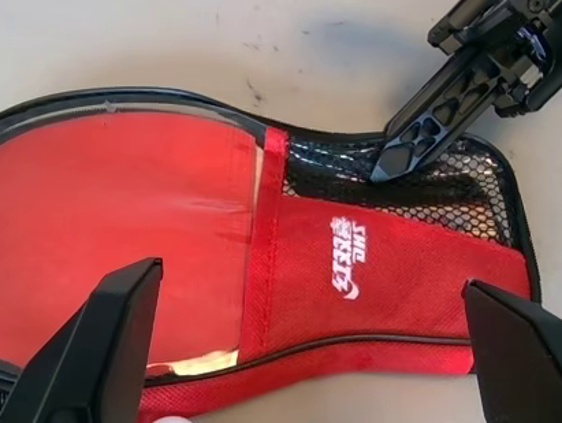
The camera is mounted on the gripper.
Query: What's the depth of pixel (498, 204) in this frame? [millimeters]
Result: 247 millimeters
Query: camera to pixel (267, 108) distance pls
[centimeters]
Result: 32.0 centimeters
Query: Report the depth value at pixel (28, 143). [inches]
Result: 10.4 inches
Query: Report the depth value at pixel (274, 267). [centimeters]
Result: 22.0 centimeters
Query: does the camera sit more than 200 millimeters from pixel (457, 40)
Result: yes
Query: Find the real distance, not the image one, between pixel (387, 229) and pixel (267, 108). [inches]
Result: 4.8 inches
